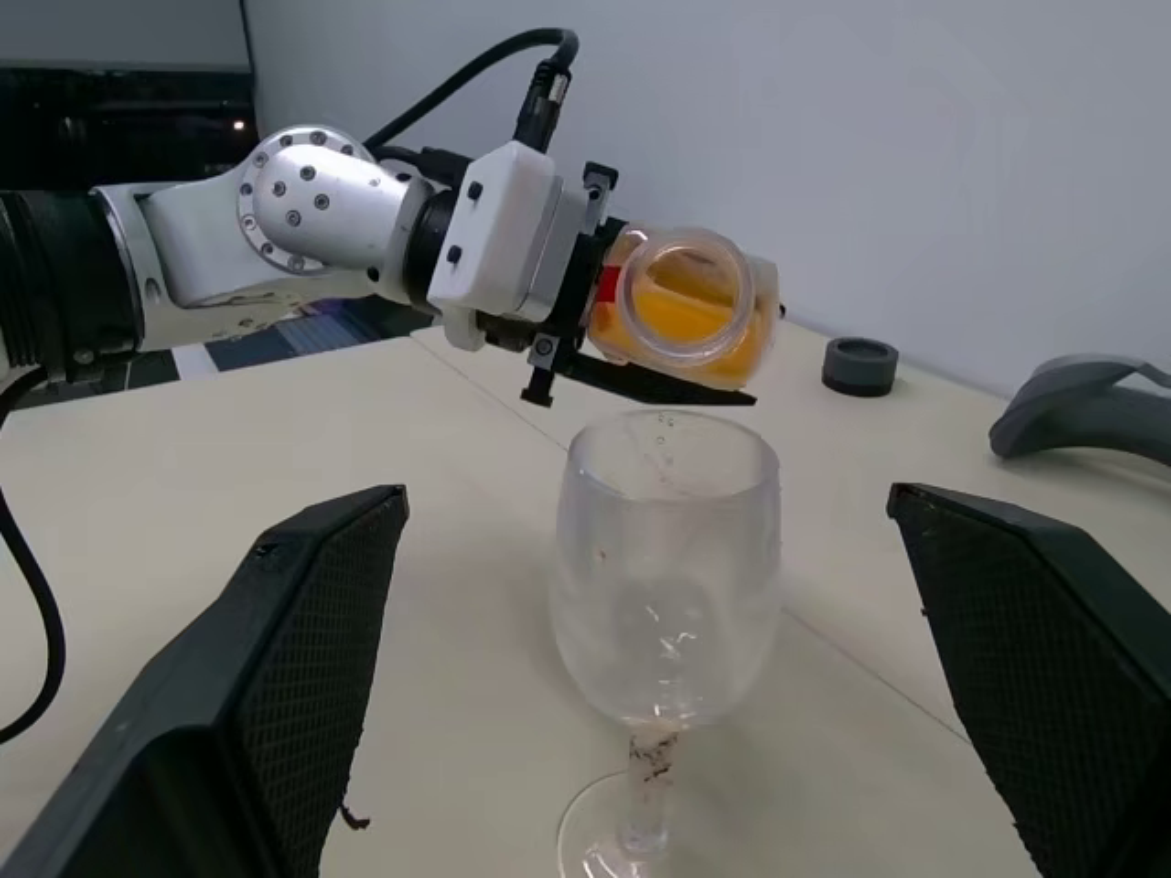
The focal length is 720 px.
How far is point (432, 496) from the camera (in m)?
0.496
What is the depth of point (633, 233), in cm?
23.1
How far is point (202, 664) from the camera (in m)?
0.061
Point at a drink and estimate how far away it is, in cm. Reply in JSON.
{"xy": [681, 315], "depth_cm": 22.7}
